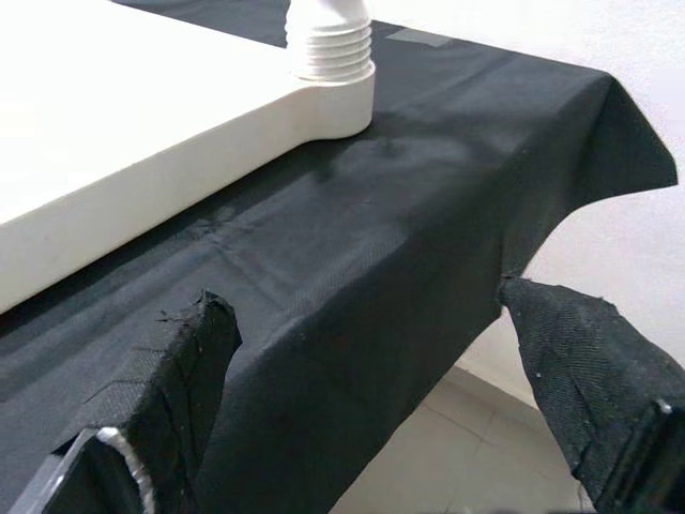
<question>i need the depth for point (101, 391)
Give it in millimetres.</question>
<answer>65 mm</answer>
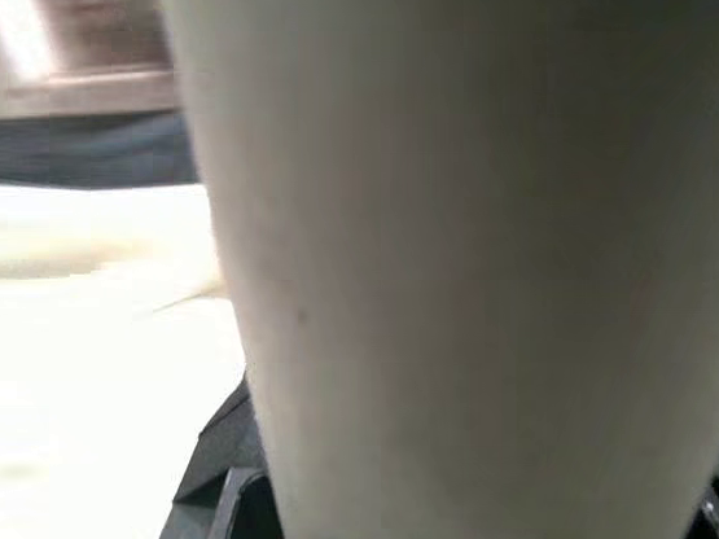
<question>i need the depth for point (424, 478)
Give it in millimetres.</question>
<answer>53 mm</answer>
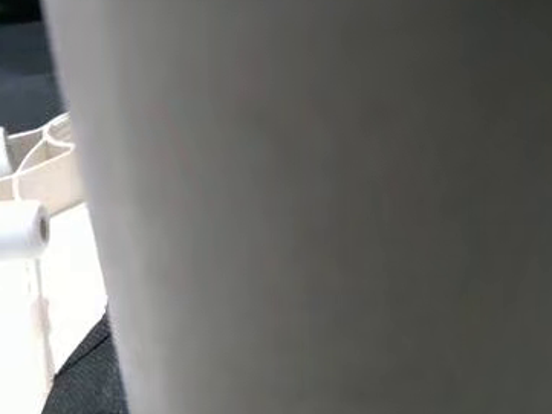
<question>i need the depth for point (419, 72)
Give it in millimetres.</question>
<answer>43 mm</answer>
